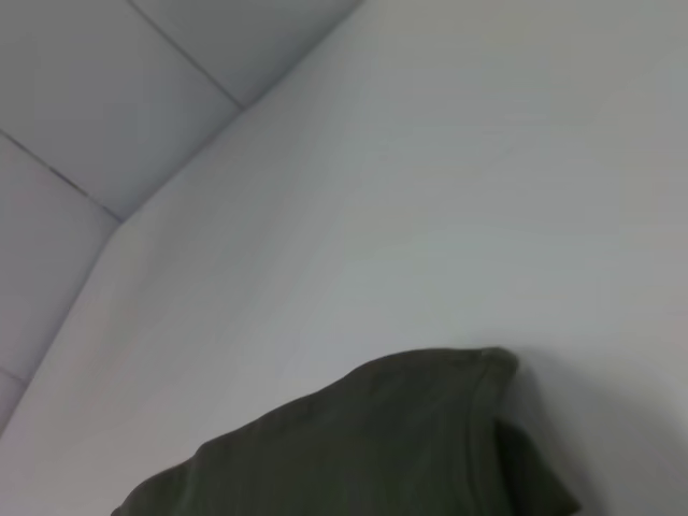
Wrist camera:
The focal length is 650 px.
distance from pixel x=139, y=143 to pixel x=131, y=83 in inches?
5 inches
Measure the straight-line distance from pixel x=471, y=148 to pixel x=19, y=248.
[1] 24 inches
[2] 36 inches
[2]
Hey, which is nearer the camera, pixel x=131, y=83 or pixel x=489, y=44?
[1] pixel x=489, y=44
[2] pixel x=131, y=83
[1]
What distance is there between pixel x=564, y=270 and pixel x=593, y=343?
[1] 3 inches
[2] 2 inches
[2]
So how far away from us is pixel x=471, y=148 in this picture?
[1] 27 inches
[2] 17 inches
[2]
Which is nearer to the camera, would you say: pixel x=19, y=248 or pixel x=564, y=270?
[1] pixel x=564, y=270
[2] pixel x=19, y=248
[1]
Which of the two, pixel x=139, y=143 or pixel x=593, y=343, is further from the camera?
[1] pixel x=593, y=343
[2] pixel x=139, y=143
[2]
